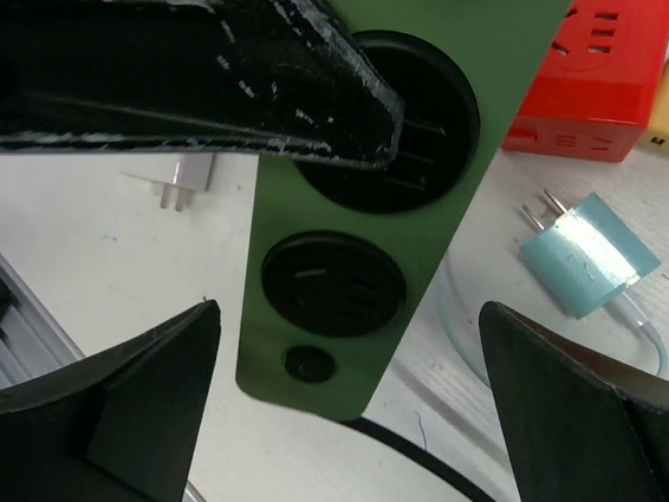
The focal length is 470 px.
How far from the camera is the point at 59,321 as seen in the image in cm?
36.1

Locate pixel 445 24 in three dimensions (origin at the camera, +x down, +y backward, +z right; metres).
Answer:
(-0.036, -0.073, 0.017)

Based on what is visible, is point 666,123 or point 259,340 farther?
point 666,123

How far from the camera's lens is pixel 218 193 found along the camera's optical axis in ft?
1.015

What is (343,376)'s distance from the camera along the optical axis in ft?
0.461

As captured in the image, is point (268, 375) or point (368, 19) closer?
point (368, 19)

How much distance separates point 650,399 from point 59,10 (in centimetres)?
10.8

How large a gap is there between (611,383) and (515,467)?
0.048 m

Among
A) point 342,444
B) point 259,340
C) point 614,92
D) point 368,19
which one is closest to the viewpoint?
point 368,19

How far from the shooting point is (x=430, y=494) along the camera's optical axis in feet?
0.799

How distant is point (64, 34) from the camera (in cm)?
7.4

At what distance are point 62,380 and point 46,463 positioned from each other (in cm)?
2.2

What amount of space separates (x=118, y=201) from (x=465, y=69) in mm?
322

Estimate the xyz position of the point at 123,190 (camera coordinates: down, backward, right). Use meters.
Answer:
(-0.044, -0.343, -0.153)

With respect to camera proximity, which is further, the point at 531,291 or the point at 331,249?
the point at 531,291

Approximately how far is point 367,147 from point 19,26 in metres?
0.057

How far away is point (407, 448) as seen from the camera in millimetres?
250

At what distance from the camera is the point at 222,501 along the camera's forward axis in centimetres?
29.4

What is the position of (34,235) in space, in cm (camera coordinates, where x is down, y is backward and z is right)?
(-1.2, -37.8, -23.9)

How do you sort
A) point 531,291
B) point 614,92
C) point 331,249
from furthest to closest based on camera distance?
point 531,291 > point 614,92 > point 331,249

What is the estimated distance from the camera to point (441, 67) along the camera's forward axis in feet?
0.248

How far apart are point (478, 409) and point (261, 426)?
0.132m

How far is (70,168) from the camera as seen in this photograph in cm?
36.6
